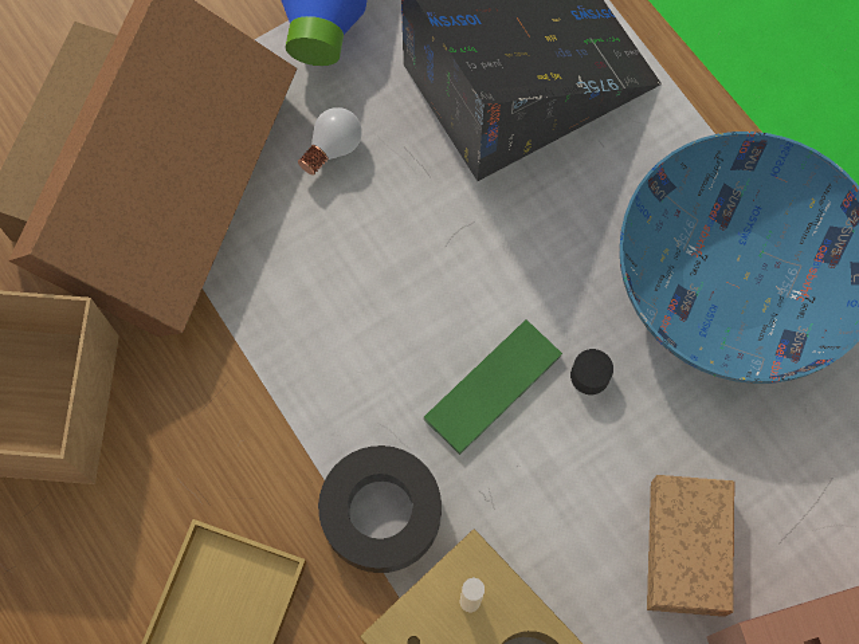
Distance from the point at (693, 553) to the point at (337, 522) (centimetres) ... 17.3 cm
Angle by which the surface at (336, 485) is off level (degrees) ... 0°
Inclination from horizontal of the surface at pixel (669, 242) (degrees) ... 30°
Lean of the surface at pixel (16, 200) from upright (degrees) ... 90°
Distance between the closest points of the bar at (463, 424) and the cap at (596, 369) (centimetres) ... 0.8 cm
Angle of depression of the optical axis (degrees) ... 72°
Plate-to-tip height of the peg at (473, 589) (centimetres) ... 5.0 cm
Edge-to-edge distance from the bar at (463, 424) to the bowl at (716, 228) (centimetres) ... 4.5 cm
